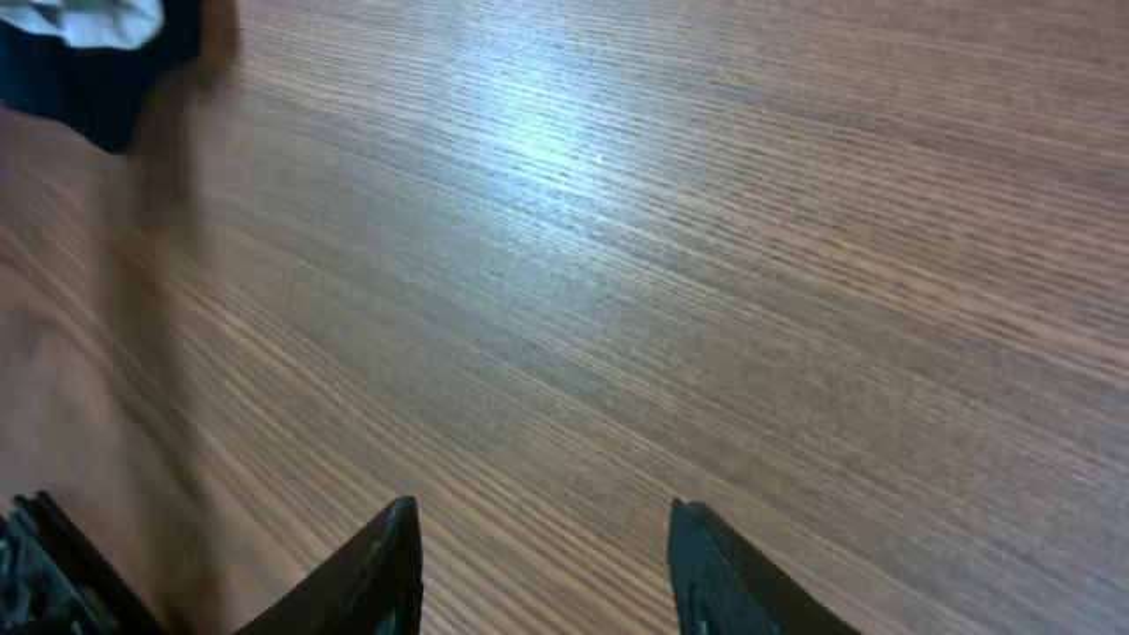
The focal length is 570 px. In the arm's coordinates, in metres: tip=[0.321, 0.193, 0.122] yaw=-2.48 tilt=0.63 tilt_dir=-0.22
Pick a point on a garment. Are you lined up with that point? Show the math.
Garment: at (80, 87)
Where the gripper would land, going straight down: (711, 423)
Error right in the image ≈ -0.390 m
Error up in the image ≈ 0.194 m
Image right, in the arm's axes = (cos(yaw), sin(yaw)) = (cos(-2.48), sin(-2.48)) = (-0.789, -0.614)
Image up, in the arm's axes = (-sin(yaw), cos(yaw)) = (0.614, -0.789)
Move = error right × image right + error up × image up = -0.390 × (-0.789, -0.614) + 0.194 × (0.614, -0.789) = (0.427, 0.086) m
Target = tip + move = (0.321, 0.193) + (0.427, 0.086) = (0.748, 0.279) m
Length of the move = √(0.427² + 0.086²) = 0.436 m
Lined up (within 0.02 m)? 0.436 ≥ 0.02, so no
